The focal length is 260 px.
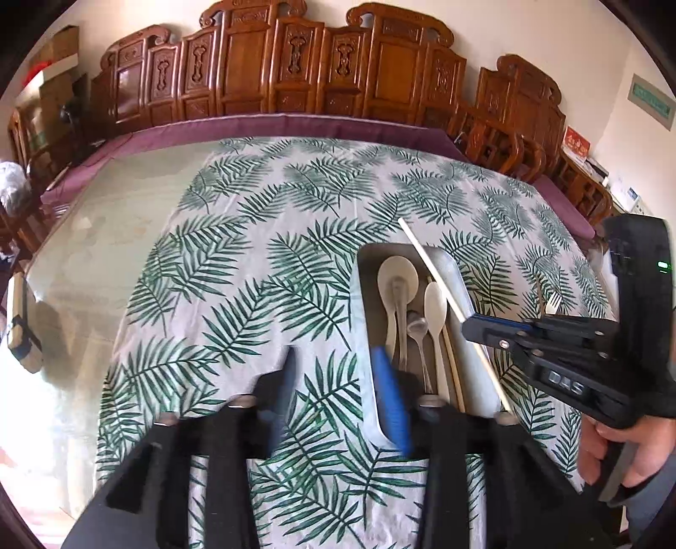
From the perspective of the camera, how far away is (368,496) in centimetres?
17.7

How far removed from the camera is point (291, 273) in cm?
31.4

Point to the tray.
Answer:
[366, 296]

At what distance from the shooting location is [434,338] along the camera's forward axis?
27.5 cm

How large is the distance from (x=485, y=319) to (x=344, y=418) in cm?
15.2

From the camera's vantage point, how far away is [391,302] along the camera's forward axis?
283 mm

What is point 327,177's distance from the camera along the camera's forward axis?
454 millimetres

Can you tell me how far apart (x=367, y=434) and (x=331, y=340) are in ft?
0.342

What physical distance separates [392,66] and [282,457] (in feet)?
4.543

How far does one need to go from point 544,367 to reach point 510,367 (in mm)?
208

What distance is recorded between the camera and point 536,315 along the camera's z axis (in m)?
0.324

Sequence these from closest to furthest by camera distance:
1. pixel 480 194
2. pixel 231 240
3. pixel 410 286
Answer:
pixel 410 286
pixel 231 240
pixel 480 194

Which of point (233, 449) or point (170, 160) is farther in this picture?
point (170, 160)

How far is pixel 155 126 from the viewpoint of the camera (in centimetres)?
92.2

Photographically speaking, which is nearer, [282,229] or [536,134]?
[282,229]

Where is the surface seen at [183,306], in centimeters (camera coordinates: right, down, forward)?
(-18.1, 2.3, 26.7)

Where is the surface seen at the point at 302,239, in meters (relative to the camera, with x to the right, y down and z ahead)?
(-0.049, -0.066, 0.350)

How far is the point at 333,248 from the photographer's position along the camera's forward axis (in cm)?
34.6
